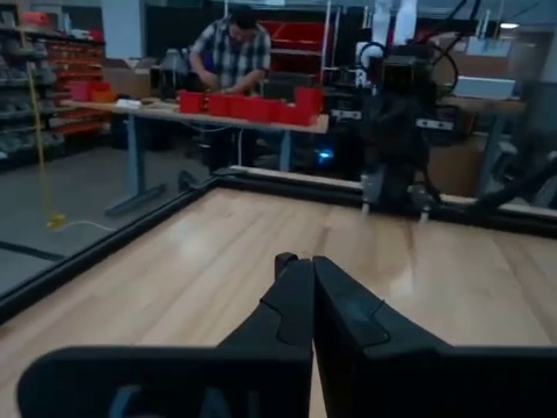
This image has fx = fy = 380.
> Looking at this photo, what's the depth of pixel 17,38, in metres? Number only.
3.56
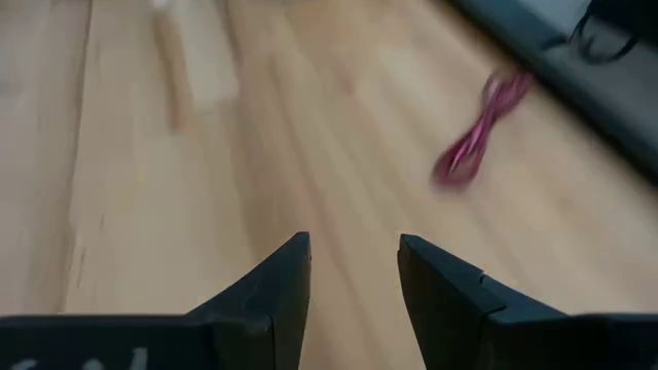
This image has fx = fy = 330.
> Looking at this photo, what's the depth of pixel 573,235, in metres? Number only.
0.22
